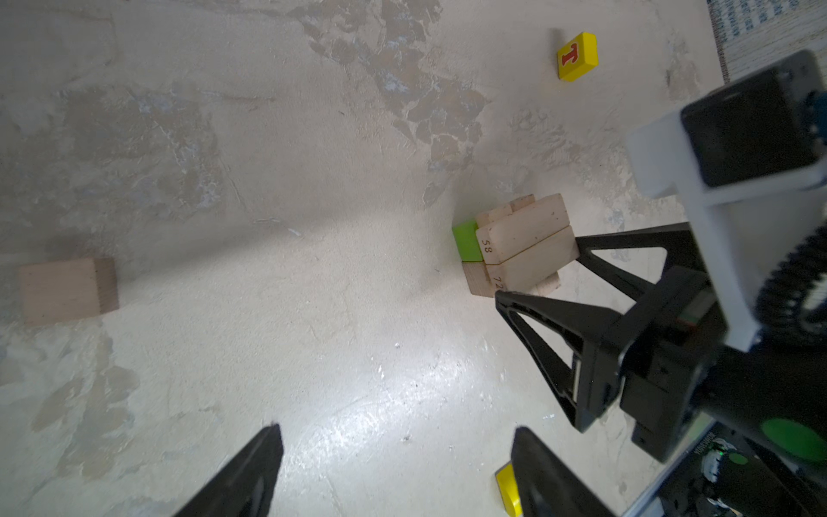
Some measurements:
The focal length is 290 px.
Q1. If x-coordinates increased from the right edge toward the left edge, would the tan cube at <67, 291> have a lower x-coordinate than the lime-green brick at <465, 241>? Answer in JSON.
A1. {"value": "no"}

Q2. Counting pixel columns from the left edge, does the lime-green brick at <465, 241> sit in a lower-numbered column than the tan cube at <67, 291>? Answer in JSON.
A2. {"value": "no"}

